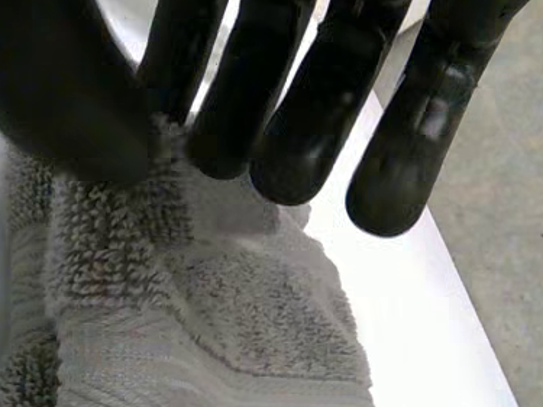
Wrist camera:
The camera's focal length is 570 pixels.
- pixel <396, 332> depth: 437 millimetres
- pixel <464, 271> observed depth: 685 millimetres
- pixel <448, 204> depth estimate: 726 millimetres
